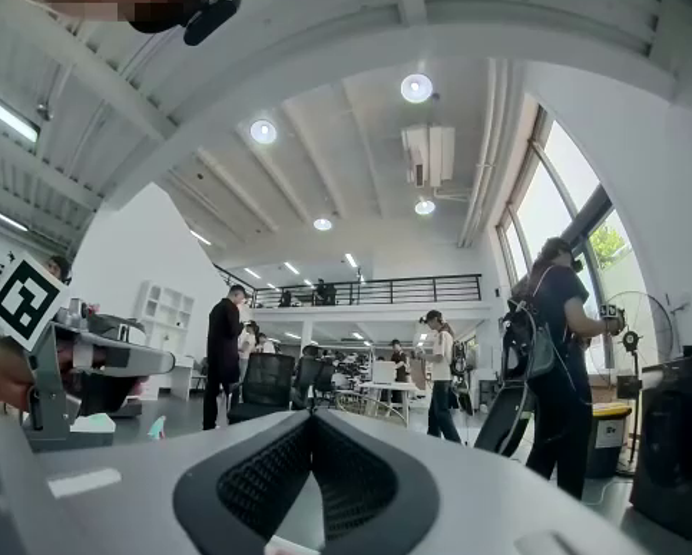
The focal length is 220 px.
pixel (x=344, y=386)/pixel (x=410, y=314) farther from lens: Pixel (x=410, y=314).
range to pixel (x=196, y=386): 3.40 meters.
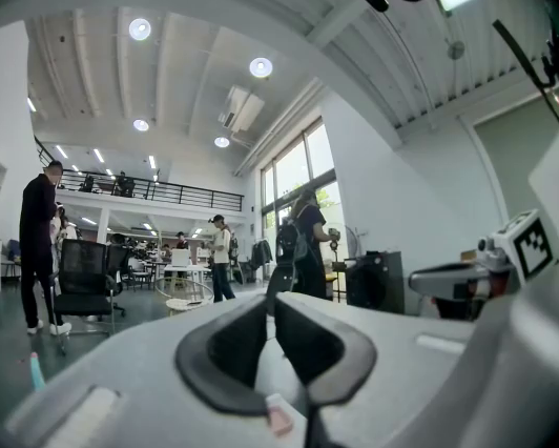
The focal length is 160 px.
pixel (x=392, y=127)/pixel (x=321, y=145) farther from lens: Pixel (x=321, y=145).
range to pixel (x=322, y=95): 3.30 meters.
